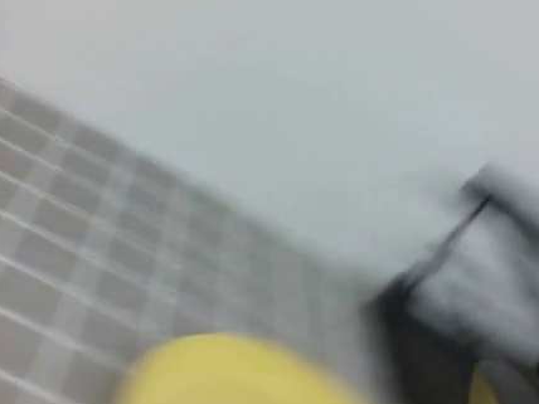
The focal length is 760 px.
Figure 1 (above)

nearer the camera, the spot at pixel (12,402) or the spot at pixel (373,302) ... The spot at pixel (12,402).
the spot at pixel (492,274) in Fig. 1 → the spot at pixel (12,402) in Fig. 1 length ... 444 millimetres.
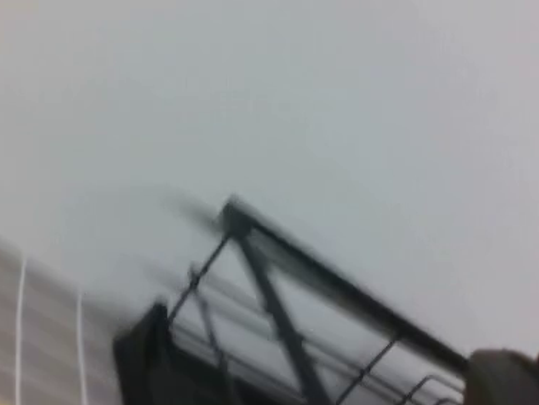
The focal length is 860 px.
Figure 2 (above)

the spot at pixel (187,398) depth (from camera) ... 630 millimetres.
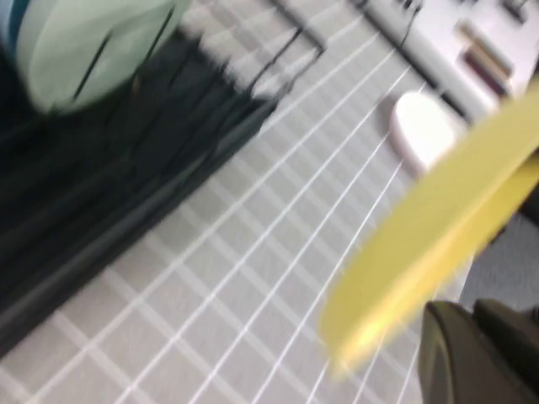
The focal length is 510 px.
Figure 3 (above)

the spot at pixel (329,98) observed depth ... 657 millimetres.
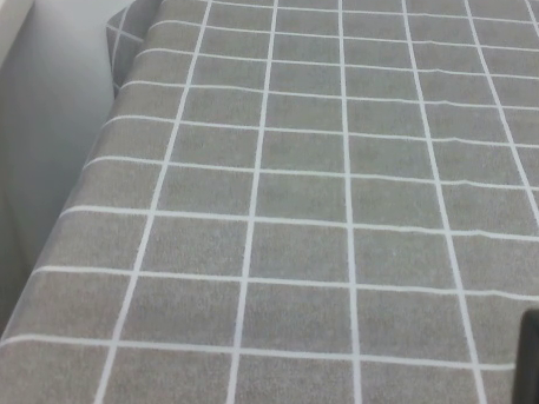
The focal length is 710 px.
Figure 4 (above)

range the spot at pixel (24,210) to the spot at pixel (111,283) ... 473 millimetres.
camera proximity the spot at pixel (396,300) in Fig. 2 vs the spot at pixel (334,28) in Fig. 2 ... The spot at pixel (334,28) in Fig. 2.
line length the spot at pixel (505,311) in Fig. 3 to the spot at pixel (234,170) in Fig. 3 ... 406 millimetres.
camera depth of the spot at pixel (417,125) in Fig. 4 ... 432 millimetres.
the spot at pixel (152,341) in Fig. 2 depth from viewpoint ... 627 millimetres.
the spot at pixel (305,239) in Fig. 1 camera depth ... 637 millimetres.
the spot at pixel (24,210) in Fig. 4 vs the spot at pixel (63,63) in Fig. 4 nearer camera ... The spot at pixel (63,63) in Fig. 4.
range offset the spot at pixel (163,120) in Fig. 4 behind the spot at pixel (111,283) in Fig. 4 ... 97 millimetres.
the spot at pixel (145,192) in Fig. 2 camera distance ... 614 millimetres.
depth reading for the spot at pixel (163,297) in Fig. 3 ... 389 millimetres.
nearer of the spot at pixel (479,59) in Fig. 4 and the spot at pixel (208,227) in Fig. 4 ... The spot at pixel (208,227) in Fig. 4.
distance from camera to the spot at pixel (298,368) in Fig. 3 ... 427 millimetres.
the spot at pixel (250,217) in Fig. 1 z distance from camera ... 630 millimetres.
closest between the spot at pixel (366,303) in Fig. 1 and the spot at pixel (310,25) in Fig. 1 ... The spot at pixel (310,25) in Fig. 1.
